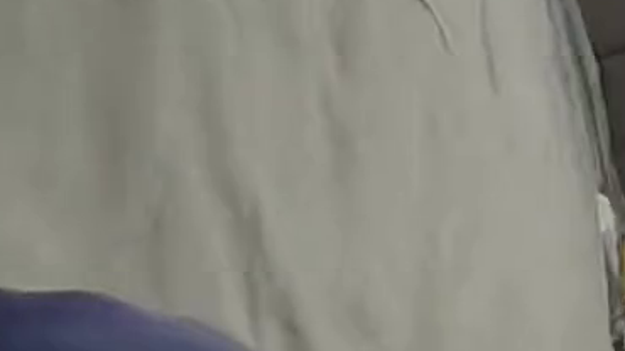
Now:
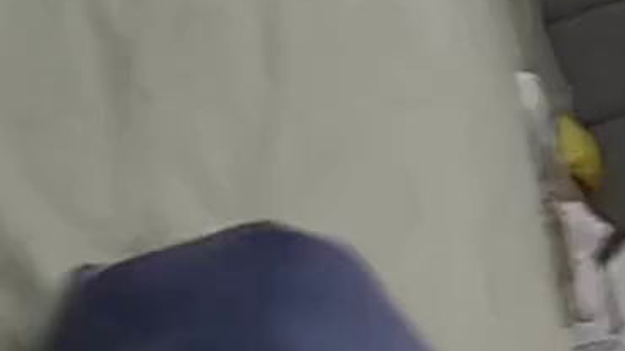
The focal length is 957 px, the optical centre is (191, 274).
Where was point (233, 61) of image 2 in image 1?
[410, 156]
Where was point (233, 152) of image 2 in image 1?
[412, 242]
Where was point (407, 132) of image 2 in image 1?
[518, 240]
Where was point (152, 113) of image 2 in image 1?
[362, 193]
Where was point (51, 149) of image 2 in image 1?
[302, 212]
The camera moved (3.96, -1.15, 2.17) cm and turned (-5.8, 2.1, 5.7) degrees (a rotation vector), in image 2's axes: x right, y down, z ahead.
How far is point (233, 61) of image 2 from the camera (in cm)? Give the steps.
In image 1: (410, 156)
Lens distortion: small
With the camera's turn undone = (410, 156) rotated by (5.8, -2.1, -5.7) degrees = (359, 38)
Disparity in x = 359 − 233 = 126 px
Pixels from centre = 359 − 191 = 168 px
Depth = (focal length × move right − pixels from centre × move ahead) / disparity = (957 × 3.96 − 168 × 2.17) / 126 = (3789.72 − 364.56) / 126 = 3425.16 / 126 = 27.2 cm
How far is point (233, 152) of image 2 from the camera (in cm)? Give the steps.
In image 1: (412, 242)
Lens distortion: small
With the camera's turn undone = (412, 242) rotated by (5.8, -2.1, -5.7) degrees = (368, 125)
Disparity in x = 368 − 233 = 135 px
Pixels from centre = 368 − 191 = 177 px
Depth = (focal length × move right − pixels from centre × move ahead) / disparity = (957 × 3.96 − 177 × 2.17) / 135 = (3789.72 − 384.09) / 135 = 3405.63 / 135 = 25.2 cm
